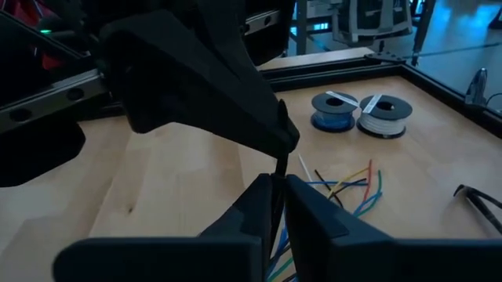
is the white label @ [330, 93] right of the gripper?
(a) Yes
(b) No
a
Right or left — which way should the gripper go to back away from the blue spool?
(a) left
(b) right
a
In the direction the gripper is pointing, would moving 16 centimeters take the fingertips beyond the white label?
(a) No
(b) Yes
a
